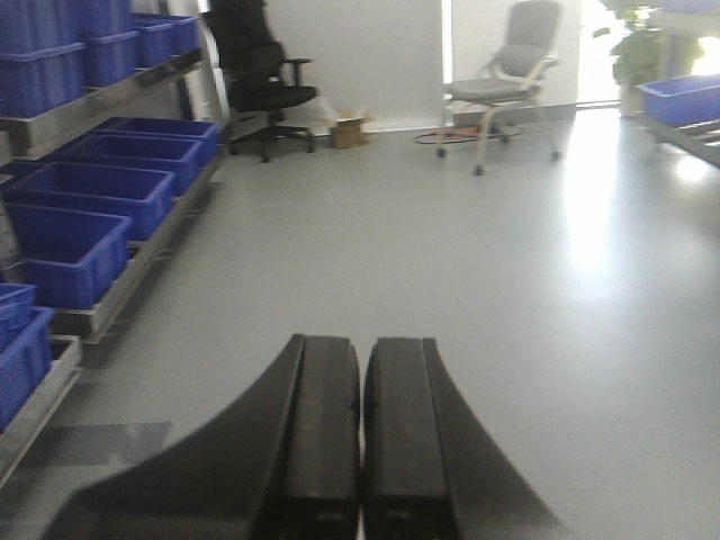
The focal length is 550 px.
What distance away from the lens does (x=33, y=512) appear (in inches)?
50.70

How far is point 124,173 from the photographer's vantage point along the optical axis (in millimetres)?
2212

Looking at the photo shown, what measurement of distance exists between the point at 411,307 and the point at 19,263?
1183 millimetres

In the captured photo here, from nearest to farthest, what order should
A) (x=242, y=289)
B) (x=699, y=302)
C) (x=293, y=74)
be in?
(x=699, y=302) → (x=242, y=289) → (x=293, y=74)

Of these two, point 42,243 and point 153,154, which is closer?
point 42,243

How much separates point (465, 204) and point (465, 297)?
893mm

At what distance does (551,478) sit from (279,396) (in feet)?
4.35

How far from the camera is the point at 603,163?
3.05 metres

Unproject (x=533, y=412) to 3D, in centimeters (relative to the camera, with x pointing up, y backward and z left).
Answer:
(-42.6, -142.1, -47.6)

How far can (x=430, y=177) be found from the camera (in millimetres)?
3148

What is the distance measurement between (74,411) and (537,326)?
4.606ft

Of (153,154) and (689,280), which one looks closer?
(689,280)

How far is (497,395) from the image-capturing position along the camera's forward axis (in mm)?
1491

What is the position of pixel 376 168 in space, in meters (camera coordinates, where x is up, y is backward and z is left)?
(0.473, -3.402, -0.182)

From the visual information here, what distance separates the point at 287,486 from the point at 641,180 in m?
3.08

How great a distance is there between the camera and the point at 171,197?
2.29 metres

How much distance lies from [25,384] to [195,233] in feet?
5.03

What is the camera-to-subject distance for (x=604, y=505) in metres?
1.16

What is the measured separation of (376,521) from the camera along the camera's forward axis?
0.08 metres

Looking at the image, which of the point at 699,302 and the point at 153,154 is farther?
the point at 153,154

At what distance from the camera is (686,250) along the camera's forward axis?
210.4 cm

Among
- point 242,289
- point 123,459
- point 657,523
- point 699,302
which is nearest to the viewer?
point 657,523

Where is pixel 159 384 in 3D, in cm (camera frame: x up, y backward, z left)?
(-41.9, -168.2, 56.5)
